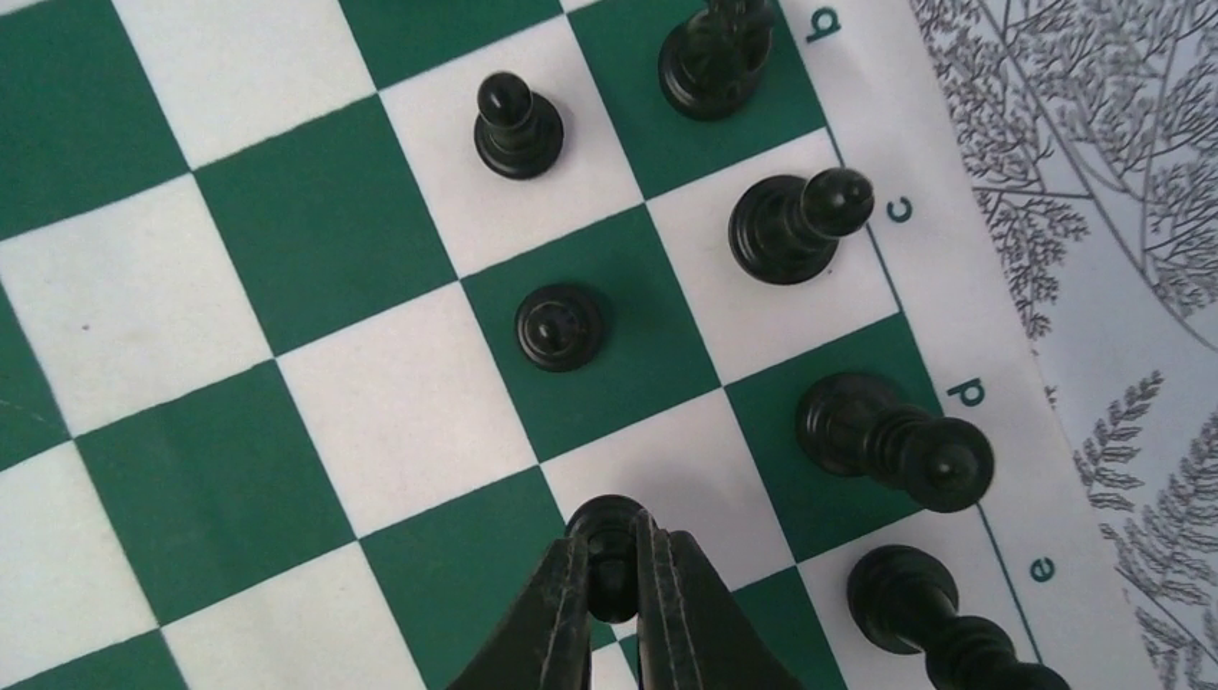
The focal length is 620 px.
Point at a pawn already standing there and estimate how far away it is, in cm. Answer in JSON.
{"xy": [560, 327], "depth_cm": 9.2}
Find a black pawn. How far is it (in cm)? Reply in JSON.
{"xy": [611, 521], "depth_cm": 10.3}
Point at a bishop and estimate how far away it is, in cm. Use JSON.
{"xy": [797, 223], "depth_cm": 9.3}
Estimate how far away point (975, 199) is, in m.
0.115
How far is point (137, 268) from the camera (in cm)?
11.1
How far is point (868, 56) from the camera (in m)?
0.113
